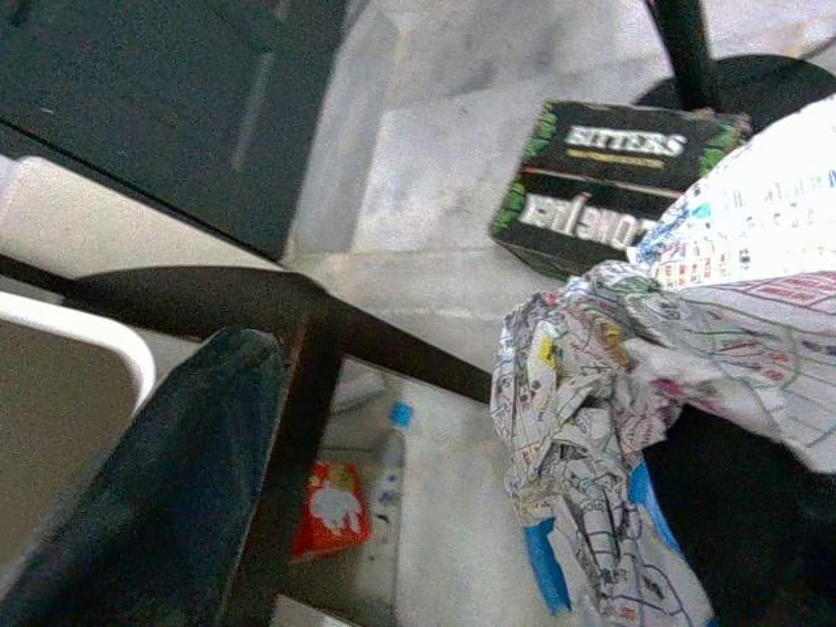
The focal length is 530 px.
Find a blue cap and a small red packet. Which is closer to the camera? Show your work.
Blue cap: pixel (401, 412), depth ~ 76.6 cm
Small red packet: pixel (335, 525), depth ~ 67.9 cm
Depths: 67.9 < 76.6
Closer: small red packet
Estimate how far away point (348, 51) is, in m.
1.048
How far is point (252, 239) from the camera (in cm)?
91.8
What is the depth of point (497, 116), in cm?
83.1
